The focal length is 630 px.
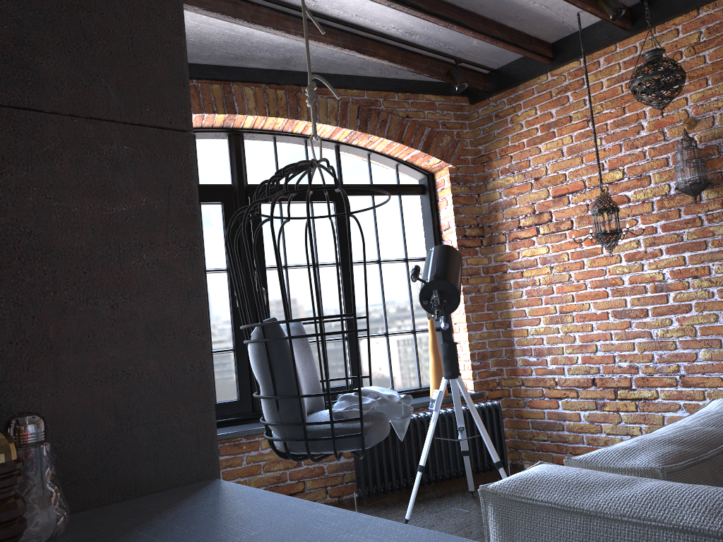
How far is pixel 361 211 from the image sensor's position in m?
2.80

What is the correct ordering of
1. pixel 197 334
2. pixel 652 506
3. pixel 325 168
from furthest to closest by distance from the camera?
1. pixel 325 168
2. pixel 652 506
3. pixel 197 334

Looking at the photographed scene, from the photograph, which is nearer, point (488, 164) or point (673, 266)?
point (673, 266)

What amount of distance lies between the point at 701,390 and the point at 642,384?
1.06 feet

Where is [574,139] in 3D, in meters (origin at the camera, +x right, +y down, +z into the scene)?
(1.35, -0.86, 3.96)

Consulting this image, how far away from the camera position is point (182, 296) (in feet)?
2.89

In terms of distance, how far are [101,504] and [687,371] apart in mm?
3439

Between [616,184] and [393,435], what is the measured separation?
6.64 feet

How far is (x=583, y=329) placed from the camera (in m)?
3.94

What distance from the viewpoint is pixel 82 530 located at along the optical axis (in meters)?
0.68

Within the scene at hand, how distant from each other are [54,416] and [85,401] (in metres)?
0.04

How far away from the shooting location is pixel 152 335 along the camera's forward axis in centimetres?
85

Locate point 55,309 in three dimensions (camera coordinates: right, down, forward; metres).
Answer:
(-0.38, 0.04, 0.77)

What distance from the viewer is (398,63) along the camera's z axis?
381 centimetres

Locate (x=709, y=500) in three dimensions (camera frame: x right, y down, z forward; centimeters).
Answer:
(63, 41, 114)

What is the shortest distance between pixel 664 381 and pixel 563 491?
2605 mm

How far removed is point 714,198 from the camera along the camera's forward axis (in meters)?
3.35

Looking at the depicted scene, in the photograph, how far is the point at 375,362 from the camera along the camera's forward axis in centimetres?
4171

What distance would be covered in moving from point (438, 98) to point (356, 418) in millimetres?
2954

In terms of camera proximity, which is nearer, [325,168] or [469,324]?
[325,168]

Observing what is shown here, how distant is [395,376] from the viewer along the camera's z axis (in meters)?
41.6

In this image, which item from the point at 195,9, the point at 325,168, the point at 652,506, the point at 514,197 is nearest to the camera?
the point at 652,506
